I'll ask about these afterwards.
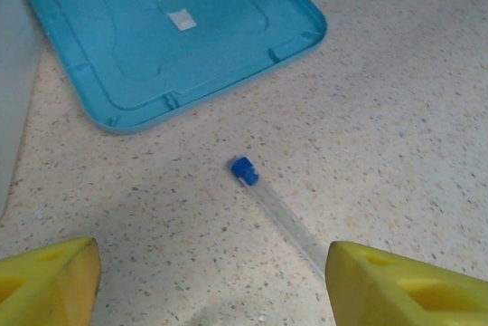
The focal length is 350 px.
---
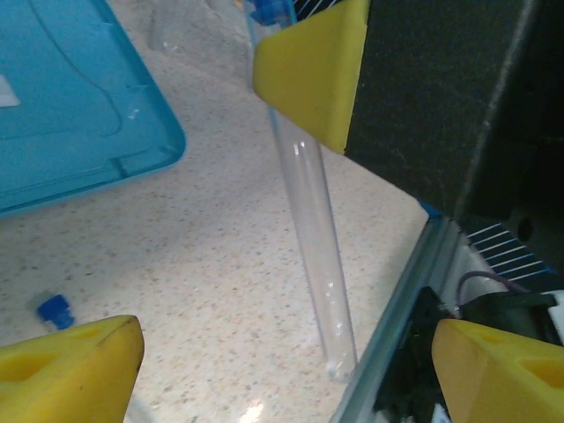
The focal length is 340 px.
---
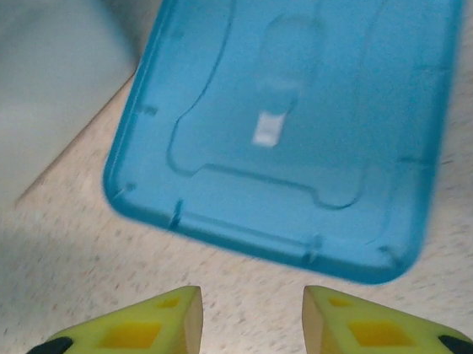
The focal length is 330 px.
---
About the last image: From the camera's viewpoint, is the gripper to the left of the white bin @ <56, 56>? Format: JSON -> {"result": false}
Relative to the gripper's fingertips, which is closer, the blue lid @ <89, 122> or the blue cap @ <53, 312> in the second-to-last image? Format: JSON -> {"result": "blue cap"}
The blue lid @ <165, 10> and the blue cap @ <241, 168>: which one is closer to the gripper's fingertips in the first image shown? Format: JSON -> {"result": "blue cap"}
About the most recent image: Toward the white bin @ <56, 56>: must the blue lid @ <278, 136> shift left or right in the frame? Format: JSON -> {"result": "left"}
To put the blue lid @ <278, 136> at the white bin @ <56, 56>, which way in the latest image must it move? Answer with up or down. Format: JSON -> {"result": "up"}
